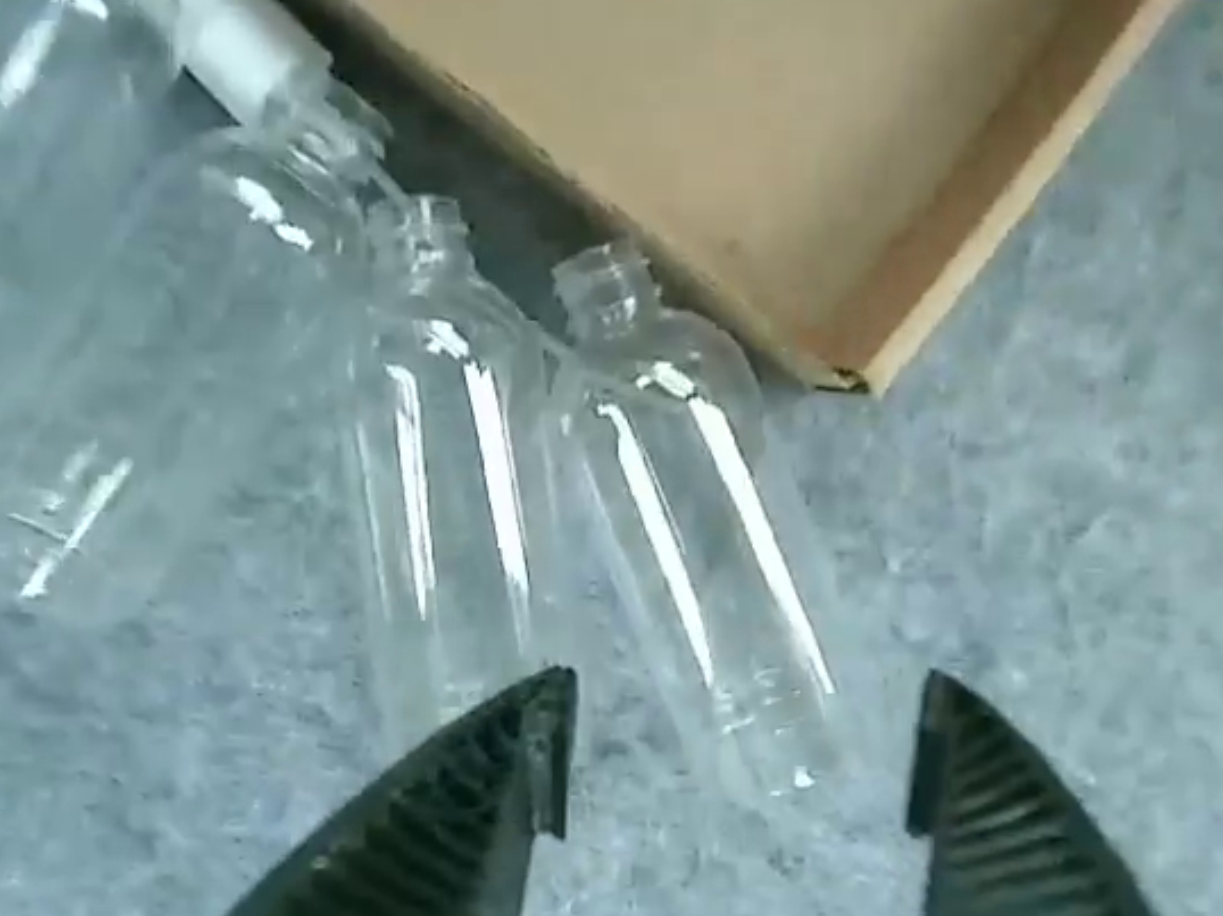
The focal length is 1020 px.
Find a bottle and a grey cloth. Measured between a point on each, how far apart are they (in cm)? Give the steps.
Bottle: pixel (448, 437), depth ≈ 21.6 cm
Grey cloth: pixel (1094, 512), depth ≈ 23.6 cm
Gap in the image plane ≈ 14.5 cm
Depth gap = 23.6 − 21.6 = 2.0 cm
Straight-line distance = √(gap in the image plane² + depth gap²) = √(14.5² + 2.0²) = 14.6 cm
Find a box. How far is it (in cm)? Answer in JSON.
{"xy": [821, 142], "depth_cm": 22.0}
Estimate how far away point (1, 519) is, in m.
0.210
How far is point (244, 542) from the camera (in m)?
0.215
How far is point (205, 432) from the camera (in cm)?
21.3
